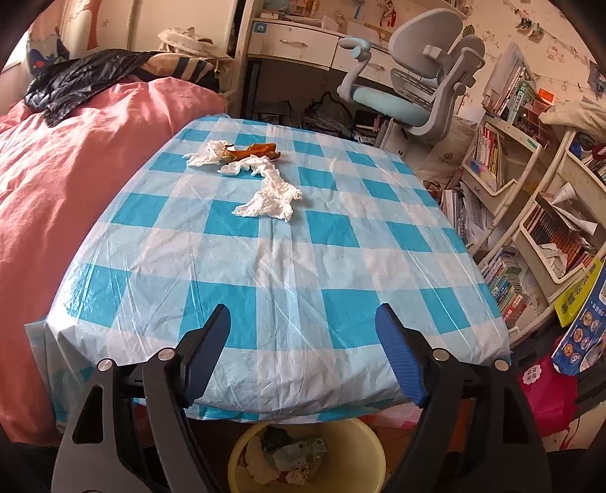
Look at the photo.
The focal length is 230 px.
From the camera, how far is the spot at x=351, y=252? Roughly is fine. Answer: Roughly 24 cm.
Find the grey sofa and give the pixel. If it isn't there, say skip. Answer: skip
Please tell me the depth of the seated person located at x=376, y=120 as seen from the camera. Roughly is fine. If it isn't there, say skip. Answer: skip
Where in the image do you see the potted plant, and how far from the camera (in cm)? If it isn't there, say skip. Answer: skip
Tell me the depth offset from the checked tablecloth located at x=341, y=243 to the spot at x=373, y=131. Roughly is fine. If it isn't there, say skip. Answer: Close to 116 cm.
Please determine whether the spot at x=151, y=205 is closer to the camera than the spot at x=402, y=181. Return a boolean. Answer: true
